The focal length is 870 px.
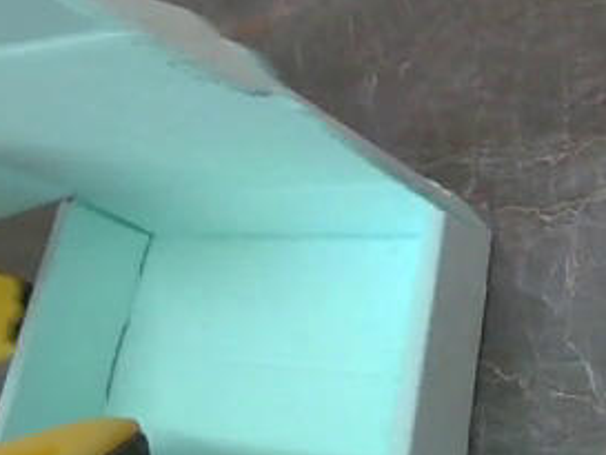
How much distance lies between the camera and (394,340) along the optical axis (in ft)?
0.925

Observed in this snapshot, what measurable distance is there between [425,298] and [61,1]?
119 millimetres

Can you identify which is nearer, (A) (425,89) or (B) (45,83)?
(B) (45,83)

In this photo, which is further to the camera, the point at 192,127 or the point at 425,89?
the point at 425,89

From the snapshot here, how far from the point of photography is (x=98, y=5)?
17.7cm

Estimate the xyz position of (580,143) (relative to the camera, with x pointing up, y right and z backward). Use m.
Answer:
(0.027, 0.089, -0.268)

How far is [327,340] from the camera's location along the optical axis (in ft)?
0.970

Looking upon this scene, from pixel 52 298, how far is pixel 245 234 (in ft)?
0.221

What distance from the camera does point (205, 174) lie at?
0.876ft

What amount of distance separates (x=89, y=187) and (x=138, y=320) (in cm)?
6.5

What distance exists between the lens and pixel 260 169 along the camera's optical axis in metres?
0.254

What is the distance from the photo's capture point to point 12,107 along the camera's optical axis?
238 mm

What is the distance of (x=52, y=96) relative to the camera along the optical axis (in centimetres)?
22.6

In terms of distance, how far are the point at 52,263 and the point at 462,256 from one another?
14.5 centimetres

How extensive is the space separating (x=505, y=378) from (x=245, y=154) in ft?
0.333

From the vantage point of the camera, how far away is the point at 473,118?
293 mm

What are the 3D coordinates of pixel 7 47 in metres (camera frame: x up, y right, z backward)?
(0.040, -0.064, -0.202)

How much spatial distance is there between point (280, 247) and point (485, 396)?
0.309 feet

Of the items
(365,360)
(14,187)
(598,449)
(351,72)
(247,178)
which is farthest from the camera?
(351,72)

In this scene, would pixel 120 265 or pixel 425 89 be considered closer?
pixel 425 89

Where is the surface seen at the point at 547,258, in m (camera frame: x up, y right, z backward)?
(-0.010, 0.075, -0.263)

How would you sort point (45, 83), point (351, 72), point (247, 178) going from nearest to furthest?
point (45, 83), point (247, 178), point (351, 72)

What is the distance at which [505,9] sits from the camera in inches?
11.81
